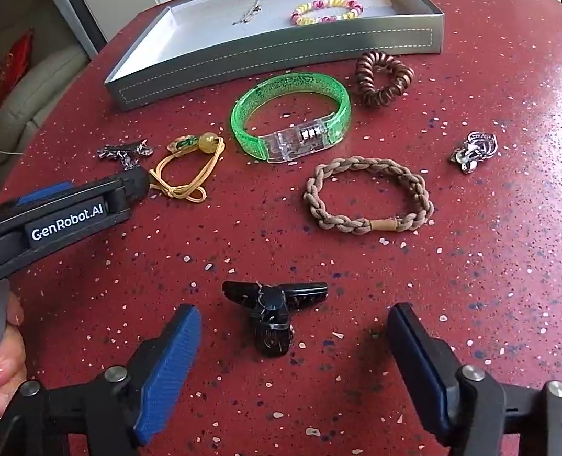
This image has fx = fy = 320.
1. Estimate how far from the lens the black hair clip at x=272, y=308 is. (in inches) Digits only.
4.7
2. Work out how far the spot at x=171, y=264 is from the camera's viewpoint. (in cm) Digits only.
16.4
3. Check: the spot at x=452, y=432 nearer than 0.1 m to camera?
yes
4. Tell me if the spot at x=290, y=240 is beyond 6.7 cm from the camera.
yes
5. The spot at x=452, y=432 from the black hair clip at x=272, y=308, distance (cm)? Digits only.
7.9
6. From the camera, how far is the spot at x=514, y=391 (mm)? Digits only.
62
